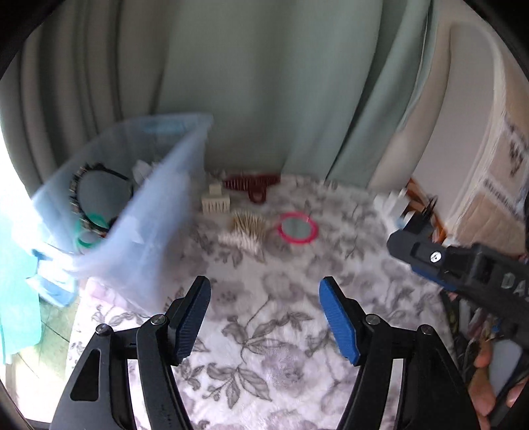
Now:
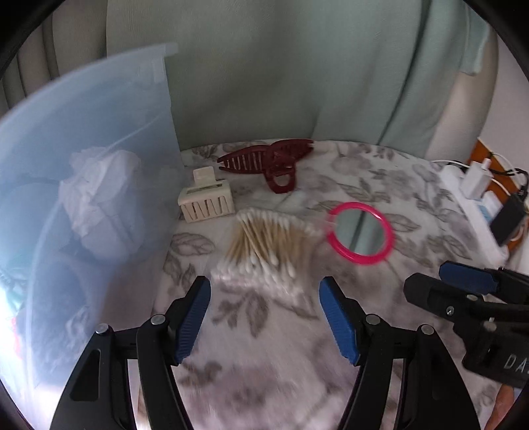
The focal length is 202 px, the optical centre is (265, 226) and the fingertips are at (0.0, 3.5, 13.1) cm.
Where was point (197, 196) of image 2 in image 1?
[211, 200]
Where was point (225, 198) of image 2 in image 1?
[226, 203]
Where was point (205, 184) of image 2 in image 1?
[215, 194]
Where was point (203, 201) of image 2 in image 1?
[214, 203]
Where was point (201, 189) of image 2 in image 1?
[214, 196]
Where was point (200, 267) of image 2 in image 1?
[210, 235]
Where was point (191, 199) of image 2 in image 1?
[208, 201]
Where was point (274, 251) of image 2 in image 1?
[248, 229]
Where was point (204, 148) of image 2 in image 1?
[214, 171]
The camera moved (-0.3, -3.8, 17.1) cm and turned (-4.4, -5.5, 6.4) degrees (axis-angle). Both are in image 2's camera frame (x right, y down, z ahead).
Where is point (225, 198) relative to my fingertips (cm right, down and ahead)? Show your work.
In image 1: (226, 203)
Lens distortion: small
With the camera's turn undone = (226, 203) rotated by (4.4, 5.5, -6.4) degrees = (242, 191)
Shift in x = 242 − 225 = 17 px
Pixels from centre = 242 − 265 = -23 px
Depth = (focal length × move right − pixels from centre × move ahead) / shift = (202 × (-0.3) − (-23) × 17.1) / 17 = (-60.6 − (-393.3)) / 17 = 332.7 / 17 = 19.6 cm
Right of the camera = (x − centre x) × depth / focal length = (225 − 265) × 19.6 / 202 = -3.9 cm
Down from the camera = (y − centre y) × depth / focal length = (198 − 226) × 19.6 / 202 = -2.7 cm
Offset = (right, down, depth) − fingertips = (-3.9, -2.7, 19.6) − (0.0, 3.5, 13.1) = (-3.9, -6.2, 6.5) cm
Would the fingertips close on that exact spot? no
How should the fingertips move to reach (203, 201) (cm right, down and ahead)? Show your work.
In image 1: (214, 203)
Lens distortion: small
With the camera's turn undone = (214, 203) rotated by (4.4, 5.5, -6.4) degrees = (231, 192)
Shift in x = 231 − 203 = 28 px
Pixels from centre = 231 − 265 = -34 px
Depth = (focal length × move right − pixels from centre × move ahead) / shift = (202 × (-0.3) − (-34) × 17.1) / 28 = (-60.6 − (-581.4)) / 28 = 520.8 / 28 = 18.6 cm
Right of the camera ≈ -5.9 cm
Down from the camera ≈ -2.3 cm
Offset = (right, down, depth) − fingertips = (-5.9, -2.3, 18.6) − (0.0, 3.5, 13.1) = (-5.9, -5.8, 5.5) cm
Would the fingertips close on that exact spot? no
